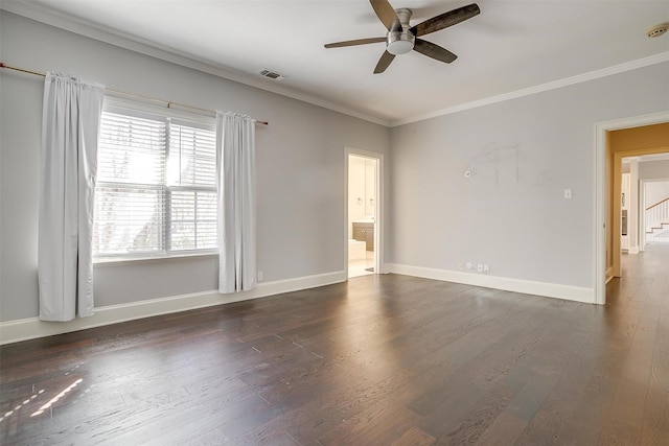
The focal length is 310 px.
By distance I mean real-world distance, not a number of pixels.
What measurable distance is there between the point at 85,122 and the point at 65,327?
6.50 feet

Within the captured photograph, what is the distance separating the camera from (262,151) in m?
4.38

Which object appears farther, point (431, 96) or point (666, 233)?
point (666, 233)

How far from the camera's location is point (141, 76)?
3410 mm

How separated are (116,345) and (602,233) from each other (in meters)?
5.54

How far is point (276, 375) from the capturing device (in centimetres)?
221

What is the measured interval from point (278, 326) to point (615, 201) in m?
6.33

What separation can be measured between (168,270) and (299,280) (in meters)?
1.86

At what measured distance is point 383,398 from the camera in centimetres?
192

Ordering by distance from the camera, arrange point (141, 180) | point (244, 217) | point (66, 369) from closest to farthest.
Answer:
1. point (66, 369)
2. point (141, 180)
3. point (244, 217)

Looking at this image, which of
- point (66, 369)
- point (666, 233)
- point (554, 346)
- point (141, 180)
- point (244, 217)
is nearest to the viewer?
point (66, 369)

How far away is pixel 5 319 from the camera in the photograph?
2723 millimetres

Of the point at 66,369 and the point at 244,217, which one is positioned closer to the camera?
the point at 66,369

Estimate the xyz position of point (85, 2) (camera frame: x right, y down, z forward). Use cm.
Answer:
(-219, -194, 272)

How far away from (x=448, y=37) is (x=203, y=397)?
3818 millimetres

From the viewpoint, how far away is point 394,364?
2379 millimetres

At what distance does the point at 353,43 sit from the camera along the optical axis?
111 inches

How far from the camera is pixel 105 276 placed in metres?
3.19

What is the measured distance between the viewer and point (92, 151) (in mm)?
3025

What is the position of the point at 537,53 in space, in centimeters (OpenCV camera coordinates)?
(230, -192, 351)

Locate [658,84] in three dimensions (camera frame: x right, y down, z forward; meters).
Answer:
(3.70, -1.59, 3.54)

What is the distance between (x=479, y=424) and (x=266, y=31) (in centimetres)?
366

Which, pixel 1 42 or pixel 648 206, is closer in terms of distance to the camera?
pixel 1 42
